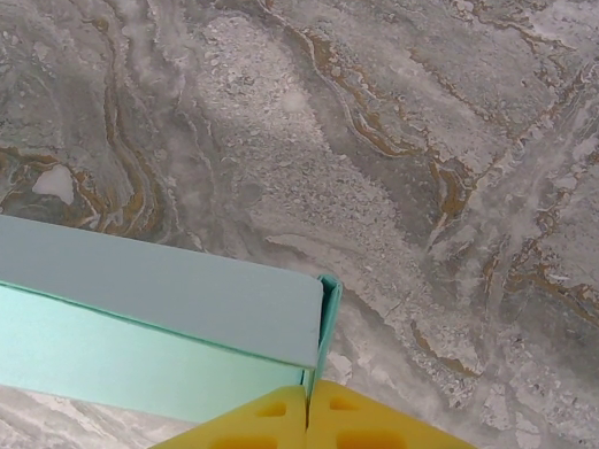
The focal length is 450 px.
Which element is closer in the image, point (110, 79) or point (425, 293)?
point (425, 293)

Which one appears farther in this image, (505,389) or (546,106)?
(546,106)

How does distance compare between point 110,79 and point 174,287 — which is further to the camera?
point 110,79

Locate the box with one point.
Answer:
(125, 318)

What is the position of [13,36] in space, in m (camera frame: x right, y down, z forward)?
(-0.154, -0.101, 0.243)

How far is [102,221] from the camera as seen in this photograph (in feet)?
0.725

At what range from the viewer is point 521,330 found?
0.701 ft

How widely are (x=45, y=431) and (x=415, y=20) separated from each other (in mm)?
278

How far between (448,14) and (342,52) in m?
0.065

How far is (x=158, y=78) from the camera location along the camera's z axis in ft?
0.783

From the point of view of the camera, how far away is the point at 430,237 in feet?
0.731

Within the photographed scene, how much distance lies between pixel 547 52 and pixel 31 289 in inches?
10.60

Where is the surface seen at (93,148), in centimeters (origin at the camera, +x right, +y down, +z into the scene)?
(-10.5, -3.9, 22.9)

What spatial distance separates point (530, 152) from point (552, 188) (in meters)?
0.022

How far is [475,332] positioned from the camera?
0.698 feet

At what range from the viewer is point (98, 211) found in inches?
8.74

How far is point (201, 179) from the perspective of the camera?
0.227 metres

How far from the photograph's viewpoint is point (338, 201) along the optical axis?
226mm
